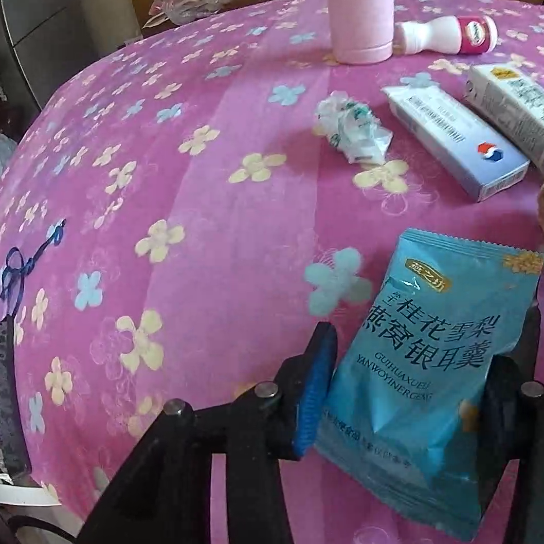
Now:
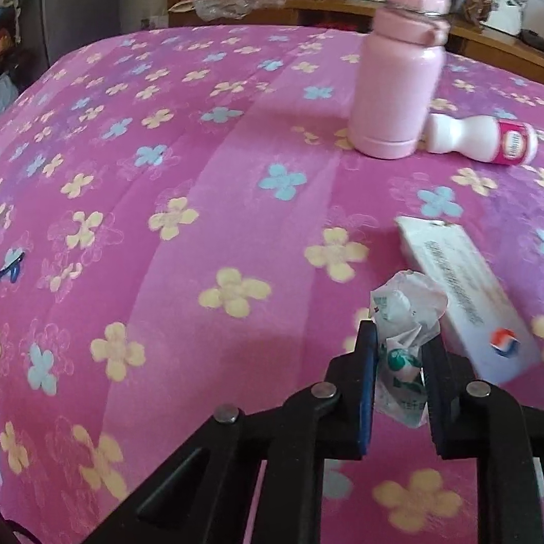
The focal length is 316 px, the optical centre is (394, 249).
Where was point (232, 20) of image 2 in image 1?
[208, 16]
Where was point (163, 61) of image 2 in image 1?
[157, 58]
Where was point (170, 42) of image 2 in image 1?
[158, 44]
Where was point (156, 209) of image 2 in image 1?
[183, 140]
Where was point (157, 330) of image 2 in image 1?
[194, 211]
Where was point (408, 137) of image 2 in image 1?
[381, 42]
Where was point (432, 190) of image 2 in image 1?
[412, 76]
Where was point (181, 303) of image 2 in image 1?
[214, 186]
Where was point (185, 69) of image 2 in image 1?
[180, 55]
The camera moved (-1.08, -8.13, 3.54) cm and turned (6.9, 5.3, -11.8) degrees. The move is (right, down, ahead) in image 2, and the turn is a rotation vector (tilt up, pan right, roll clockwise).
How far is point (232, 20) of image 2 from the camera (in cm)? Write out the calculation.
Same point in image 1: (208, 16)
Lens distortion: too large to triangulate
Depth by eye ≈ 86.3 cm
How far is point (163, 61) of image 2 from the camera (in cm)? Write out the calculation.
Same point in image 1: (157, 58)
Lens distortion: too large to triangulate
Depth by eye ≈ 34.2 cm
